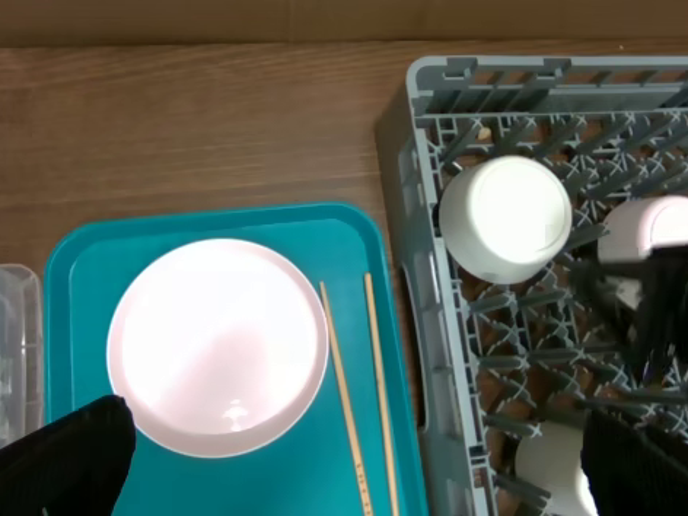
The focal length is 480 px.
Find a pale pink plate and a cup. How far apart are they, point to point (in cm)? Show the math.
Pale pink plate: pixel (217, 347), depth ≈ 42.6 cm
Cup: pixel (506, 207), depth ≈ 40.2 cm
Gap across the image ≈ 28.1 cm
Depth gap = 42.6 - 40.2 = 2.4 cm
Distance = √(gap across the image² + depth gap²) = √(28.1² + 2.4²) = 28.2 cm
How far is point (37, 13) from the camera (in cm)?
43.0
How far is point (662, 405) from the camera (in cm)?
46.5
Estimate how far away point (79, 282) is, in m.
0.420
